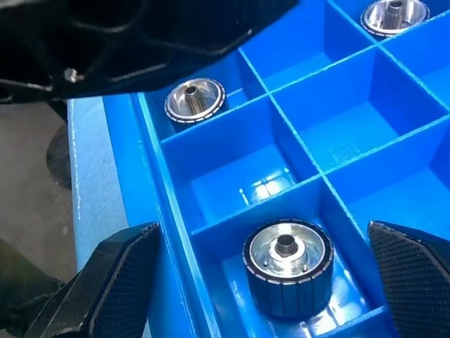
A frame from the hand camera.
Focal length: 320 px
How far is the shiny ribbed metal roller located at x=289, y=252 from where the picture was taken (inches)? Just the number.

4.3

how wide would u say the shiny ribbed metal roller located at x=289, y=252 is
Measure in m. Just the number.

0.029

